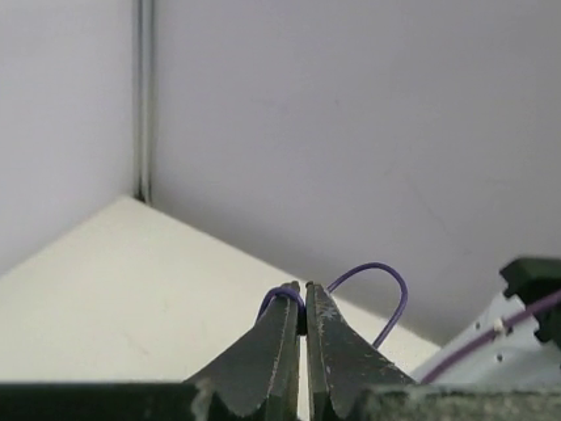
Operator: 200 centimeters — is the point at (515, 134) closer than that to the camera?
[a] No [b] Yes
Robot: [b]
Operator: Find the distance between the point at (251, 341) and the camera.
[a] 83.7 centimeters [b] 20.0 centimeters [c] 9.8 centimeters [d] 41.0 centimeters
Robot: [c]
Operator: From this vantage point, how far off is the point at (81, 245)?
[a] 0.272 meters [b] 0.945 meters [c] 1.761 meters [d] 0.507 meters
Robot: [b]
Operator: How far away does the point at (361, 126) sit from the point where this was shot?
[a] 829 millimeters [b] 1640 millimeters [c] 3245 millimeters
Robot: [a]
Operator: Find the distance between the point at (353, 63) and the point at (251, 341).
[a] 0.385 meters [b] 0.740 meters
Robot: [b]
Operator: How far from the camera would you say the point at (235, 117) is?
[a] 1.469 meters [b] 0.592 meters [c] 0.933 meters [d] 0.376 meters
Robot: [c]
